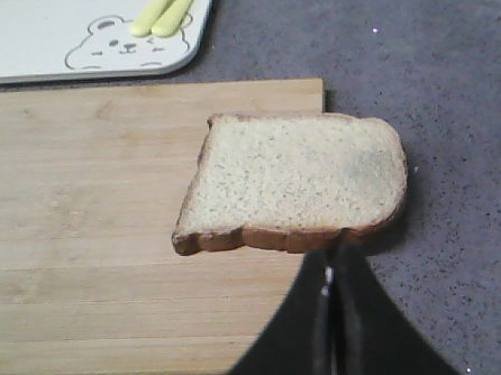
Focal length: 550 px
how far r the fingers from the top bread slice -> Approximately 23.2 cm.
